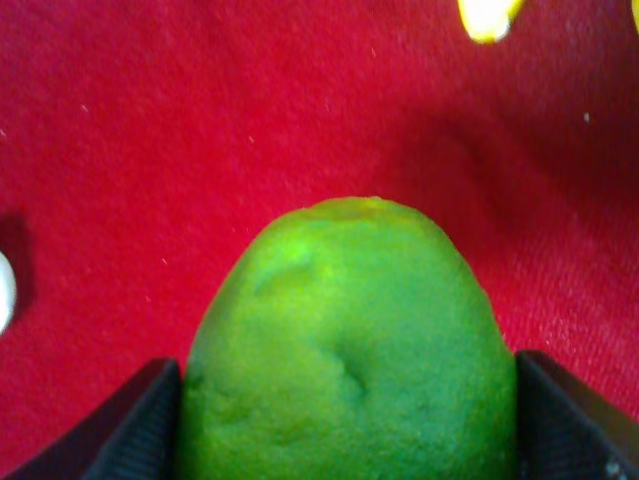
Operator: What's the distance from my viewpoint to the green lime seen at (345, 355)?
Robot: approx. 0.095 m
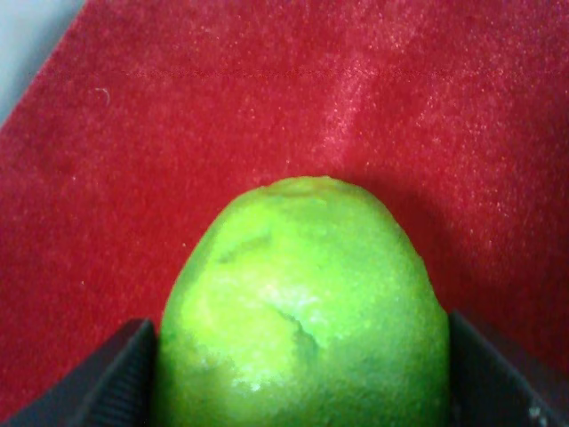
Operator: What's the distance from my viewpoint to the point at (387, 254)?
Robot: approx. 0.102 m
